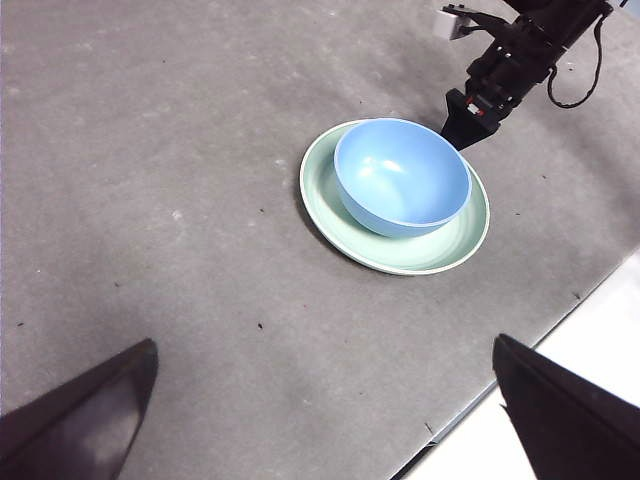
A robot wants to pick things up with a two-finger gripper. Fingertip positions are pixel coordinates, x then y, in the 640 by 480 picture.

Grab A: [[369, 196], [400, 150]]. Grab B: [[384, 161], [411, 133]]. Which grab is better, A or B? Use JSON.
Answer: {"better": "B", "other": "too_narrow"}

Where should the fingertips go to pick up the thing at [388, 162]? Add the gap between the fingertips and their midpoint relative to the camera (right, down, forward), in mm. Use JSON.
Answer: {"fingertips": [[326, 157], [383, 192]], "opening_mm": 69, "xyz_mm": [27, -66, 455]}

